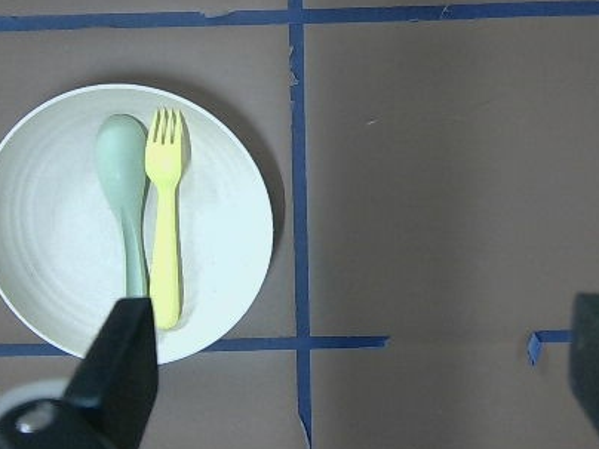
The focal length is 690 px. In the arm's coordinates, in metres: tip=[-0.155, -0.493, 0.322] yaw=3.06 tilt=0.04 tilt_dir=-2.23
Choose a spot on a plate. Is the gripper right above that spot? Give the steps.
Plate: pixel (51, 233)
Where the gripper would land: (329, 120)
Offset right in the picture ≈ -0.198 m
Offset up in the picture ≈ -0.076 m
Picture right, in the arm's axes = (cos(yaw), sin(yaw)) = (cos(3.06), sin(3.06)) = (-0.997, 0.082)
Picture up, in the arm's axes = (-sin(yaw), cos(yaw)) = (-0.082, -0.997)
Move = offset right × picture right + offset up × picture up = -0.198 × (-0.997, 0.082) + (-0.076) × (-0.082, -0.997) = (0.204, 0.060) m
Goal = tip + move = (-0.155, -0.493) + (0.204, 0.060) = (0.049, -0.433) m
Length of the move = √(0.204² + 0.060²) = 0.213 m
Lined up (within 0.02 m)? 0.213 ≥ 0.02, so no
